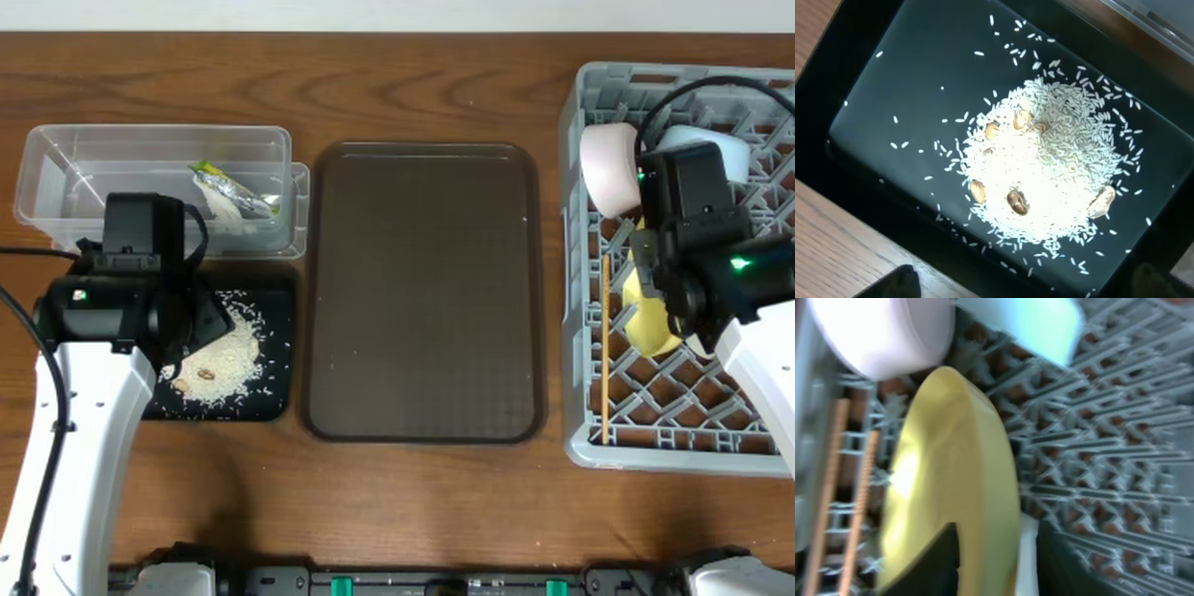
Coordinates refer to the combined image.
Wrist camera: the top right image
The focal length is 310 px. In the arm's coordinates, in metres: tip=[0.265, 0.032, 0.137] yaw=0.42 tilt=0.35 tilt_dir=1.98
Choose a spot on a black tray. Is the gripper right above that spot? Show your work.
Black tray: at (821, 103)
Where the gripper would land: (1022, 197)
Offset right in the picture ~ -0.143 m
Offset up in the picture ~ 0.068 m
Picture right, in the arm's axes = (cos(yaw), sin(yaw)) = (cos(0.42), sin(0.42)) = (0.913, 0.408)
Picture up, in the arm's axes = (-sin(yaw), cos(yaw)) = (-0.408, 0.913)
Move = offset right * picture right + offset up * picture up = -0.143 * (0.913, 0.408) + 0.068 * (-0.408, 0.913) = (-0.158, 0.004) m
Goal = tip + move = (0.265, 0.032) + (-0.158, 0.004) = (0.107, 0.036) m
Distance to move = sqrt((-0.158)**2 + 0.004**2) = 0.158 m
Lined up (within 0.02 m)? 0.158 >= 0.02, so no
